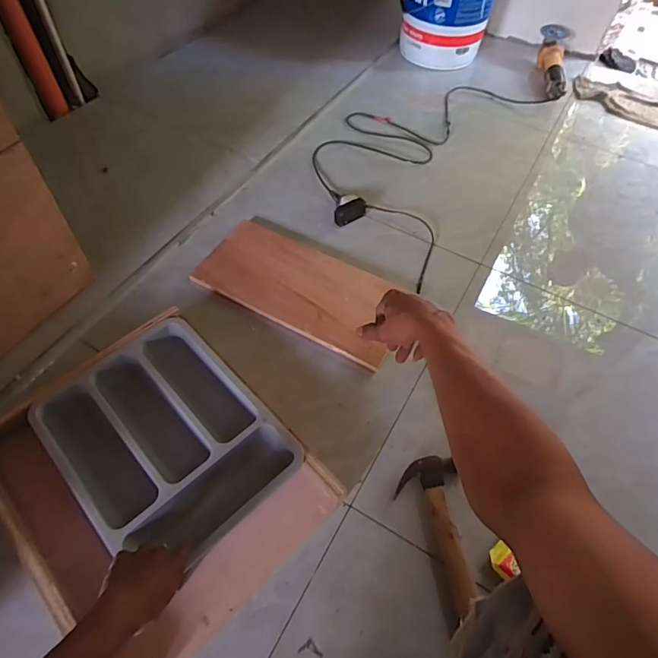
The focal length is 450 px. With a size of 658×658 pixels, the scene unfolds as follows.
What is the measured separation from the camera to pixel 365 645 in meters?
0.608

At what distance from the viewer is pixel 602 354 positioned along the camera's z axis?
85.7 cm

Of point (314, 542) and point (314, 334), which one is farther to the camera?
point (314, 334)

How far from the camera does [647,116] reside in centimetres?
133.8

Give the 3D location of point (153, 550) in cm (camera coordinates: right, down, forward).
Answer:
(-22.3, 28.1, 57.3)

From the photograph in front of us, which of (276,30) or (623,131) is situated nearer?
(623,131)

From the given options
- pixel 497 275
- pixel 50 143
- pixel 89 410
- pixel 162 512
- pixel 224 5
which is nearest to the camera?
pixel 162 512

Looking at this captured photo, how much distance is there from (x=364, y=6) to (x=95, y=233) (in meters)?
1.371

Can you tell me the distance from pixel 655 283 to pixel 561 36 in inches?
37.81

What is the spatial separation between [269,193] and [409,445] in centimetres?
68.3

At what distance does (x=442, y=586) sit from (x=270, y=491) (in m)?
0.278

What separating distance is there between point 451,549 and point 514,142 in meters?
1.112

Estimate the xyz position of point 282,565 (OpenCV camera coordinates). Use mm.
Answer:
(-68, 343, 655)

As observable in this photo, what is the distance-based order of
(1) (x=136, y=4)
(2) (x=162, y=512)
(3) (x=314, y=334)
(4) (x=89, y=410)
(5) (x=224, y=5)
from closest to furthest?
(2) (x=162, y=512)
(4) (x=89, y=410)
(3) (x=314, y=334)
(1) (x=136, y=4)
(5) (x=224, y=5)

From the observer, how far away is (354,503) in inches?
27.85

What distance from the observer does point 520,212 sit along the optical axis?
1098mm

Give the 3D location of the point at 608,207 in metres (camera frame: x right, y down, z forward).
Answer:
(0.695, -0.303, 1.121)

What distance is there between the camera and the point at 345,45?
1.715 metres

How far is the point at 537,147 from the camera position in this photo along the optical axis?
1264mm

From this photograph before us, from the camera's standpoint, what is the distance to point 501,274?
38.78 inches

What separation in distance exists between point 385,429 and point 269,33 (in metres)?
1.555

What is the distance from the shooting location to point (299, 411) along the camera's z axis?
30.21 inches

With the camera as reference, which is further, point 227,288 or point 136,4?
point 136,4
